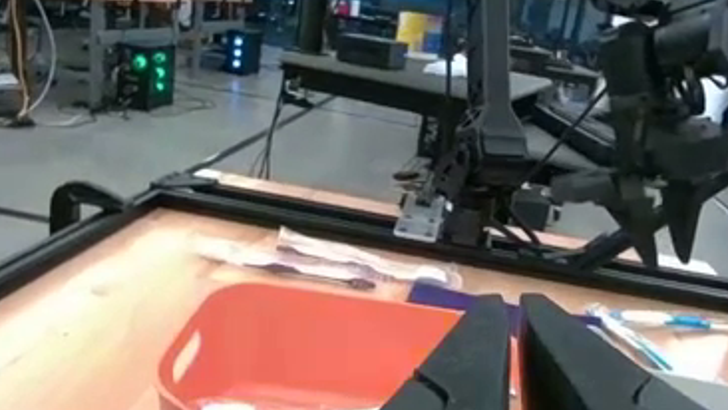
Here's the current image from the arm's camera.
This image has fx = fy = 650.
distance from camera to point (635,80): 50.1 cm
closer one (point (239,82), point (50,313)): point (50,313)
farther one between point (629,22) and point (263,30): point (263,30)
